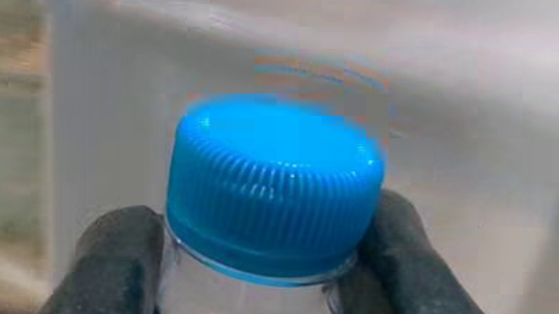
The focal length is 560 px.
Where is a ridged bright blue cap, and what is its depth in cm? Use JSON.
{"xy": [274, 187], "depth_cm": 6.8}
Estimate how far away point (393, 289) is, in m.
0.068
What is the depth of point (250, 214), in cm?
7.0
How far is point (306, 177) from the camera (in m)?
0.068
